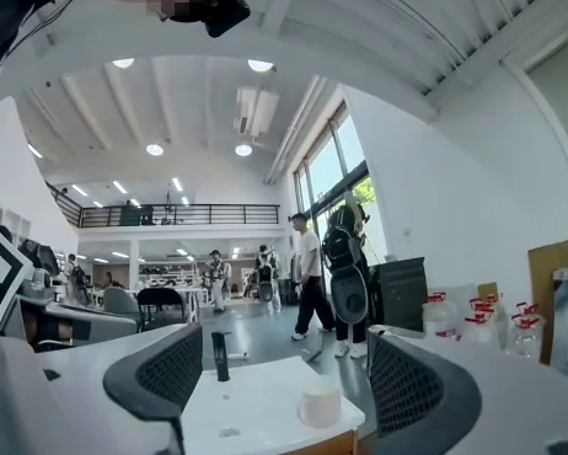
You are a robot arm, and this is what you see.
Question: distance from the faucet at [219, 356] to the spot at [310, 98], in m?
Answer: roughly 5.05 m

Question: More than 0.19 m between the camera and the cup at [319, 402]? Return a boolean.
Answer: true

Question: which one is more distant the spot at [426, 246] or the faucet at [219, 356]
Answer: the spot at [426, 246]

Question: From where the camera sits, does the spot at [245, 81] lie nearer than the spot at [240, 380]? Return a boolean.
Answer: false

Question: Work out how far the spot at [240, 380] is from the cup at [319, 402]. (in m)
Answer: roughly 0.35 m

